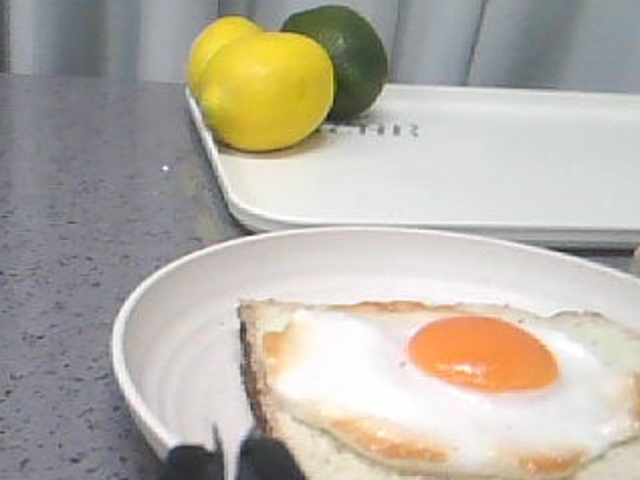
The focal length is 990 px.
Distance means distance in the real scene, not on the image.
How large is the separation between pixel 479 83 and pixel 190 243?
1.324 ft

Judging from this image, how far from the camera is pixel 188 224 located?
1.446 ft

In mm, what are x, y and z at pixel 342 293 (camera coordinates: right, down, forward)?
(8, 20, 365)

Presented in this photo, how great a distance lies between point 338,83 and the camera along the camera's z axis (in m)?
0.593

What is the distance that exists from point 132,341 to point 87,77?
0.446 m

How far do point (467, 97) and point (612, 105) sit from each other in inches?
4.02

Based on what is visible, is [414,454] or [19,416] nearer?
[414,454]

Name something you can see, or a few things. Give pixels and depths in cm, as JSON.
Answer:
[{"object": "sandwich", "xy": [491, 422], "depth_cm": 26.1}, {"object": "plate", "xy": [184, 366], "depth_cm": 30.3}]

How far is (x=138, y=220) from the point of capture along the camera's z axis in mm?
439

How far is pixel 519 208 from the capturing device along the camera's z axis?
50.6cm

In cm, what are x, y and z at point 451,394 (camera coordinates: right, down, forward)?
(3.5, 4.2, 27.0)

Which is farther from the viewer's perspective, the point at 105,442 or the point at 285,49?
the point at 285,49

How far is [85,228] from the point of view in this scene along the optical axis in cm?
42.2

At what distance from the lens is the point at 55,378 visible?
0.301 meters

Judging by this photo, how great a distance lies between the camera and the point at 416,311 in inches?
12.54

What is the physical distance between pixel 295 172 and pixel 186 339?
22.0 centimetres

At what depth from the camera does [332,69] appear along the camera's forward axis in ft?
1.835

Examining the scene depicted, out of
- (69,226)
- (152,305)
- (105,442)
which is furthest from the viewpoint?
(69,226)
